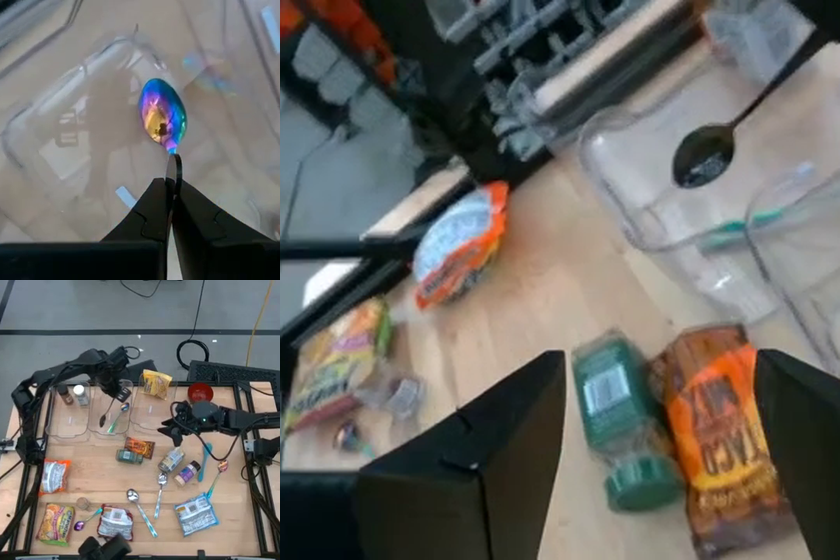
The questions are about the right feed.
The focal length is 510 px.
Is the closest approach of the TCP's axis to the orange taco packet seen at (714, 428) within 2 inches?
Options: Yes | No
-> No
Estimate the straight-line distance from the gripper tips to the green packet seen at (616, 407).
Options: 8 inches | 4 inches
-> 8 inches
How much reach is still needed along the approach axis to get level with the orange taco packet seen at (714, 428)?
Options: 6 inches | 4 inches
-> 6 inches
